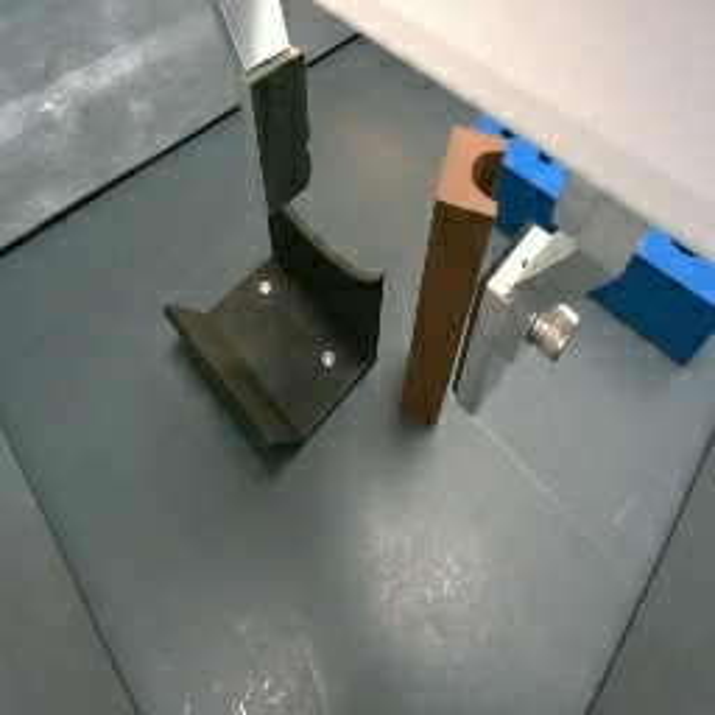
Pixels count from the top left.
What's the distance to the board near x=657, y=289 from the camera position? approx. 333 mm
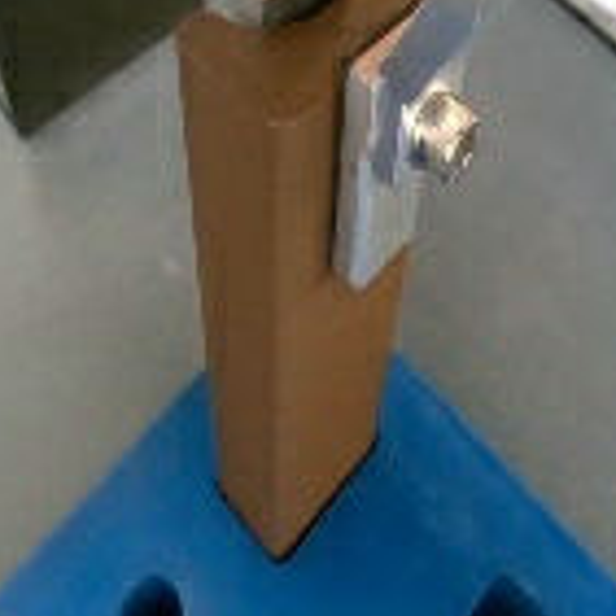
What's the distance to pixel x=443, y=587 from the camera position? approx. 213 mm
